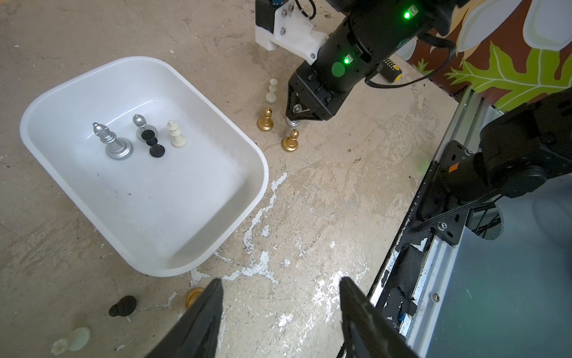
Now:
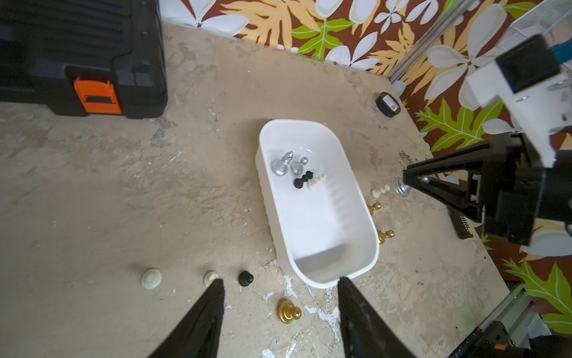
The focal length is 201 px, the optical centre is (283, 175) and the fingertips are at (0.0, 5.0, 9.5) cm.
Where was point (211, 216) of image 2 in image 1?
[45, 268]
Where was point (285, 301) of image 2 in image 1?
[192, 291]
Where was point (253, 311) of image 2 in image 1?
[156, 329]
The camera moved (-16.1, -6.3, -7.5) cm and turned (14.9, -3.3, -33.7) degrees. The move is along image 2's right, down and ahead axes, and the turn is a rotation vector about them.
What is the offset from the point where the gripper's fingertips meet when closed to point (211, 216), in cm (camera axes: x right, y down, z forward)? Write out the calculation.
Same point in image 1: (45, 268)
Lens distortion: small
Corrected for the turn = (45, 268) rotated by (-14.9, 3.3, 33.7) degrees = (32, 173)
Parallax in x = 32 - 211 = -179 px
Pixels from centre = 32 - 283 = -251 px
Depth = (focal length * move right - pixels from centre * move ahead) / parallax = (201 * (-16.1) - (-251) * (-7.5)) / (-179) = (-3236.1 - 1882.5) / (-179) = -5118.6 / (-179) = 28.6 cm
Right of the camera: about -10.3 cm
Down from the camera: about 5.4 cm
Offset = (right, down, depth) - fingertips = (-10.3, 5.4, 28.6) - (0.0, 5.0, 9.5) = (-10.3, 0.4, 19.1) cm
Between the fingers? no
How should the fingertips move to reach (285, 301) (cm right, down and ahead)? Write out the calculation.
Same point in image 1: (192, 291)
Lens distortion: small
Corrected for the turn = (192, 291) rotated by (-14.9, 3.3, 33.7) degrees = (122, 282)
Parallax in x = 122 - 285 = -163 px
Pixels from centre = 122 - 283 = -161 px
Depth = (focal length * move right - pixels from centre * move ahead) / parallax = (201 * (-16.1) - (-161) * (-7.5)) / (-163) = (-3236.1 - 1207.5) / (-163) = -4443.6 / (-163) = 27.3 cm
Right of the camera: about 0.3 cm
Down from the camera: about 16.0 cm
Offset = (right, down, depth) - fingertips = (0.3, 16.0, 27.3) - (0.0, 5.0, 9.5) = (0.3, 11.0, 17.8) cm
Between the fingers? no
